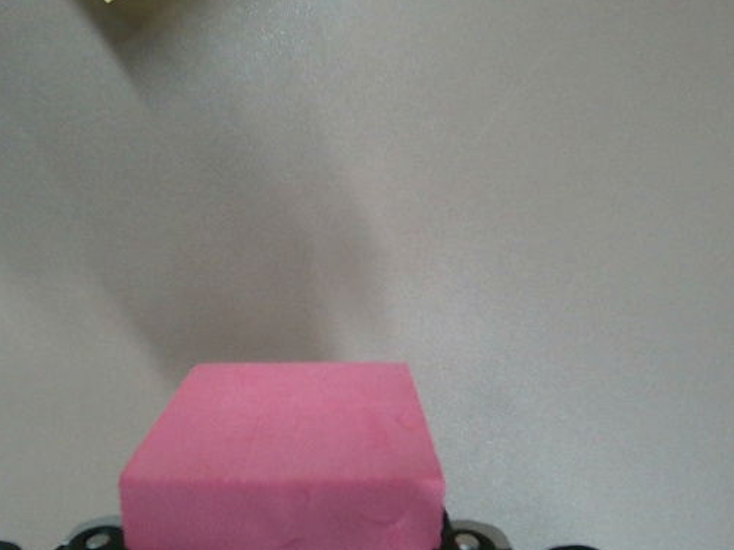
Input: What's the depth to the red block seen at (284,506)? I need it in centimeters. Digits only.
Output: 10.2
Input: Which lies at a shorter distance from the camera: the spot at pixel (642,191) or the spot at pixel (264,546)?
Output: spot at pixel (264,546)
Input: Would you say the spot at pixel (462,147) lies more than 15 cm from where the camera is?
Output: Yes.
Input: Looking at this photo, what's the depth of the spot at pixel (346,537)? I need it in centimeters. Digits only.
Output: 10.4
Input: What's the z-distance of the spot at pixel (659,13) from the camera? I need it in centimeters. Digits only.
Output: 22.0
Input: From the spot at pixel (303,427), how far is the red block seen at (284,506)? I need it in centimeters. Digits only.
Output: 2.2
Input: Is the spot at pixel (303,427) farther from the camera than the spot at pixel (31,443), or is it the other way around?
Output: spot at pixel (31,443)
